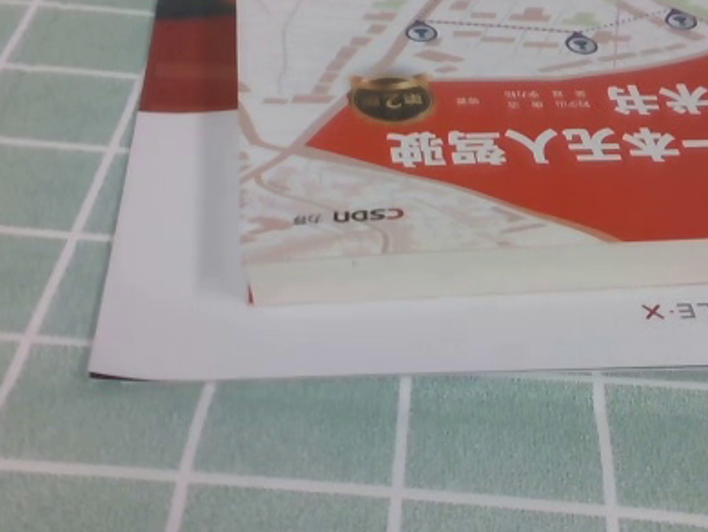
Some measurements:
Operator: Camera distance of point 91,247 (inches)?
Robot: ~13.4in
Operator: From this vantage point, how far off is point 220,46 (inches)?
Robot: ~16.4in
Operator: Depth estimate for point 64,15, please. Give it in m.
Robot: ~0.439m
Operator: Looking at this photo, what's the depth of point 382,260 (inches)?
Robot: ~12.1in
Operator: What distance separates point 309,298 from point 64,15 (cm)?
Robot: ~19.2cm
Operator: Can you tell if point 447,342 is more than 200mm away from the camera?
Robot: Yep
